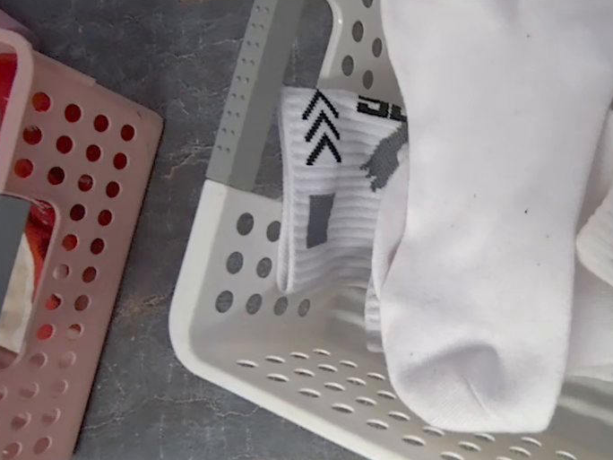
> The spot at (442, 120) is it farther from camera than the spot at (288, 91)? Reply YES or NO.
NO
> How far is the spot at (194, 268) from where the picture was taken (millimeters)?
About 247 mm
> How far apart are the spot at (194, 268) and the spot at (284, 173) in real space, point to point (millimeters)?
About 48 mm
